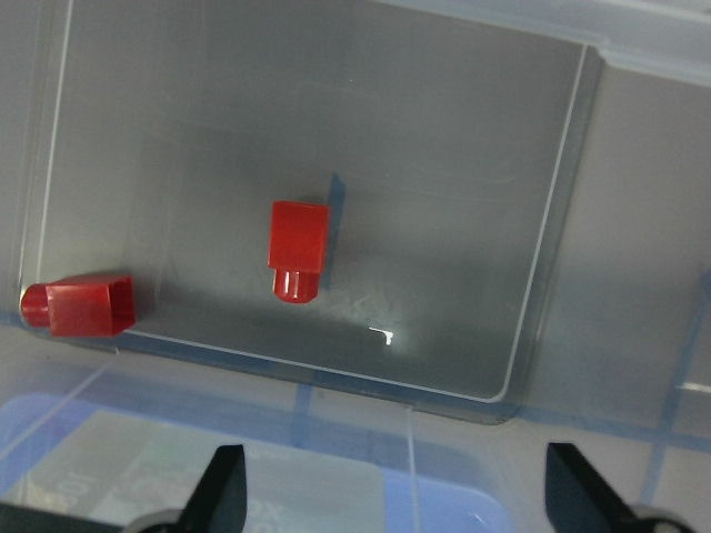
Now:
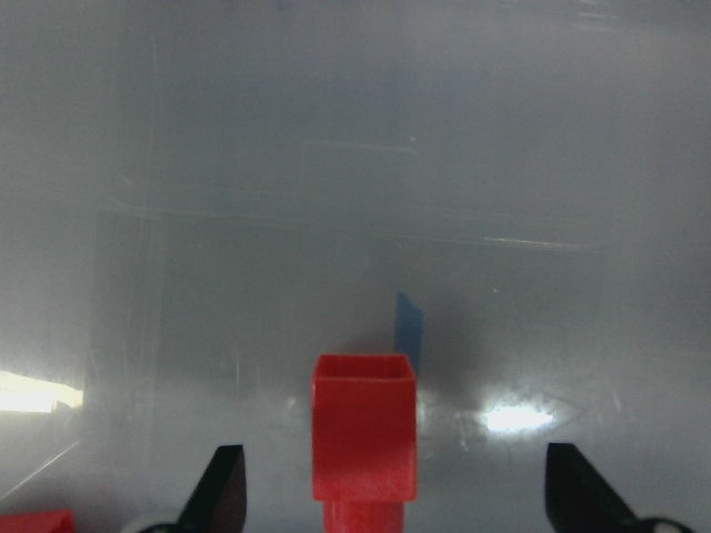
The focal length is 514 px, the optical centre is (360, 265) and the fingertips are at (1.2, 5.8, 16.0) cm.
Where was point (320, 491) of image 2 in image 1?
[273, 263]
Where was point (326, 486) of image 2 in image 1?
[276, 260]
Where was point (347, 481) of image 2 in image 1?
[287, 258]
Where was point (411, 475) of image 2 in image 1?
[321, 259]
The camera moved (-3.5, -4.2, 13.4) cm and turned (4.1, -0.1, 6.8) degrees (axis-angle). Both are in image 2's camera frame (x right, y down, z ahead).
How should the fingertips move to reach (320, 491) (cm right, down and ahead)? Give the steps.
In image 1: (273, 263)
Lens distortion: small
Without the rotation = (273, 263) rotated by (-4.1, 0.1, -6.8) degrees = (276, 310)
Parallax in y = 310 − 491 = -181 px
Pixels from centre = 310 − 265 = 45 px
Depth = (focal length × move down − pixels from centre × move ahead) / parallax = (514 × (-4.2) − 45 × 13.4) / (-181) = (-2158.8 − 603) / (-181) = -2761.8 / (-181) = 15.3 cm
Right of the camera = (x − centre x) × depth / focal length = (320 − 360) × 15.3 / 514 = -1.2 cm
Down from the camera = (y − centre y) × depth / focal length = (491 − 265) × 15.3 / 514 = 6.7 cm
Offset = (right, down, depth) − fingertips = (-1.2, 6.7, 15.3) − (1.2, 5.8, 16.0) = (-2.4, 0.9, -0.7) cm
Between the fingers? maybe
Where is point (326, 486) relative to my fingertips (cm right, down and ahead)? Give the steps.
In image 1: (276, 260)
Lens distortion: small
Without the rotation = (276, 260) rotated by (-4.1, 0.1, -6.8) degrees = (279, 307)
Parallax in y = 307 − 486 = -179 px
Pixels from centre = 307 − 265 = 42 px
Depth = (focal length × move down − pixels from centre × move ahead) / parallax = (514 × (-4.2) − 42 × 13.4) / (-179) = (-2158.8 − 562.8) / (-179) = -2721.6 / (-179) = 15.2 cm
Right of the camera = (x − centre x) × depth / focal length = (326 − 360) × 15.2 / 514 = -1.0 cm
Down from the camera = (y − centre y) × depth / focal length = (486 − 265) × 15.2 / 514 = 6.5 cm
Offset = (right, down, depth) − fingertips = (-1.0, 6.5, 15.2) − (1.2, 5.8, 16.0) = (-2.2, 0.7, -0.8) cm
Between the fingers? maybe
